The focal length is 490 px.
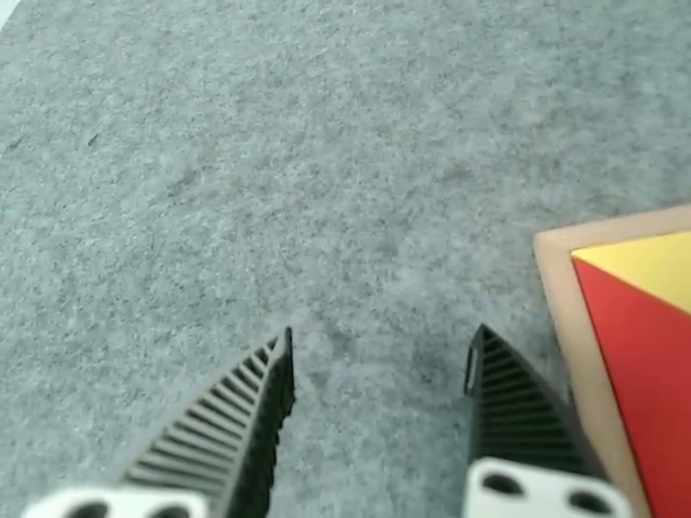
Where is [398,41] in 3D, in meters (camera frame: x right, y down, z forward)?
(0.025, -0.110, 0.241)

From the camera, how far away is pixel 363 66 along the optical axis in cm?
24.1

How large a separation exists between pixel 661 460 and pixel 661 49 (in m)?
0.151

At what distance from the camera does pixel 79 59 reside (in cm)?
32.4

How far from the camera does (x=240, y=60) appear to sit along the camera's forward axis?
274 millimetres

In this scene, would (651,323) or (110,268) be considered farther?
(110,268)

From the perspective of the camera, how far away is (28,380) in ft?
0.700

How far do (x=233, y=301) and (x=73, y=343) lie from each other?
77 mm

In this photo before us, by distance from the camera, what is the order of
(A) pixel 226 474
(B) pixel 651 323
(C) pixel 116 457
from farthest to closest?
(C) pixel 116 457
(B) pixel 651 323
(A) pixel 226 474

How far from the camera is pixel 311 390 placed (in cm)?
17.3

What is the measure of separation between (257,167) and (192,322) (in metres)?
0.079

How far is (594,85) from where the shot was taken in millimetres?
187

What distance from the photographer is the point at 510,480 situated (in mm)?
76

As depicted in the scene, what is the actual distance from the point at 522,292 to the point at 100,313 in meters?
0.178

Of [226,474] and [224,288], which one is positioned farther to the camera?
[224,288]

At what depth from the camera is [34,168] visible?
11.16 inches

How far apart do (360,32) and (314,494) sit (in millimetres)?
217

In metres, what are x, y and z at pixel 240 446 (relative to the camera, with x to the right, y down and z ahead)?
(-0.020, 0.033, 0.090)

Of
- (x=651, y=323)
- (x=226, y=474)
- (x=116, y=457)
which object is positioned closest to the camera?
(x=226, y=474)

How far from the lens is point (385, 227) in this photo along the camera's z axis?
7.62 inches

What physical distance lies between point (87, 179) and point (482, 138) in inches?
8.11

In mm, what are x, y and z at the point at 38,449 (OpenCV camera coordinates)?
(-124, 74, 195)

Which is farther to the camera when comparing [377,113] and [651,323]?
[377,113]
